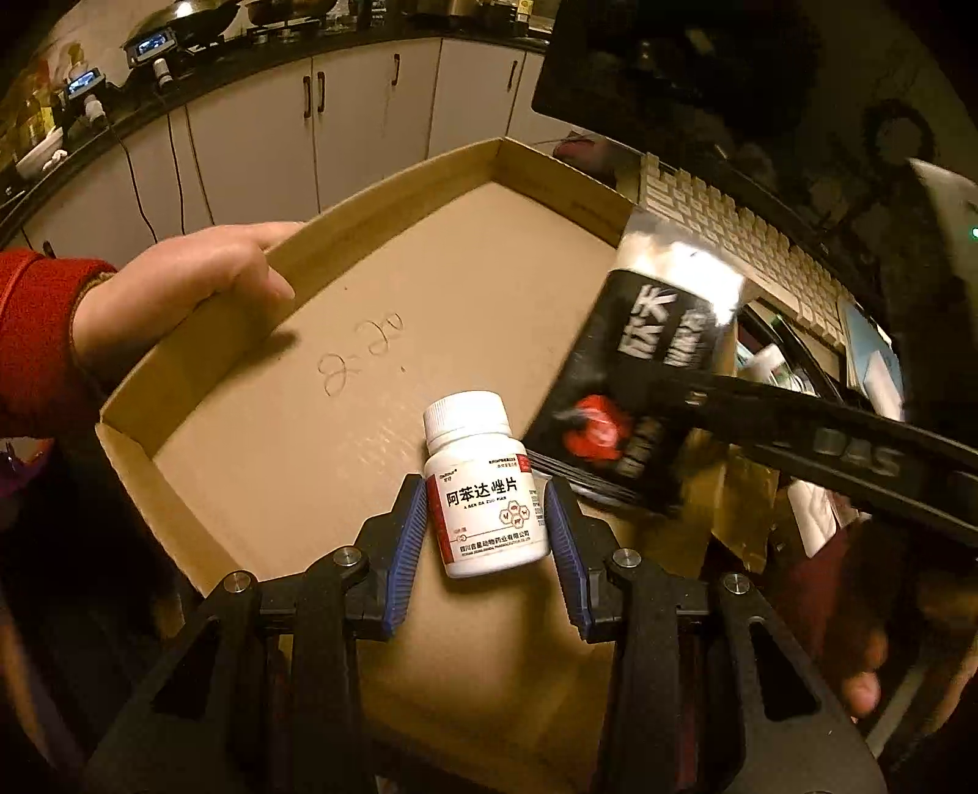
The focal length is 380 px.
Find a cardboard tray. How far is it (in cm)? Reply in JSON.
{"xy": [252, 437], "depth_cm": 13.4}
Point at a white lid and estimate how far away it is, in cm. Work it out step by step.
Position in the image: (459, 415)
Edge pixels: (425, 428), (504, 409)
Apparent size = √((504 − 425)² + (428 − 409)²) = 81 px
Real size ≈ 2.7 cm
Depth = focal length × real size ÷ apparent size = 380 × 2.7 ÷ 81 = 12.7 cm
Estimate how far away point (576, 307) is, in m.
0.202
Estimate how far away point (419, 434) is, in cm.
14.9
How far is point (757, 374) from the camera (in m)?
0.172
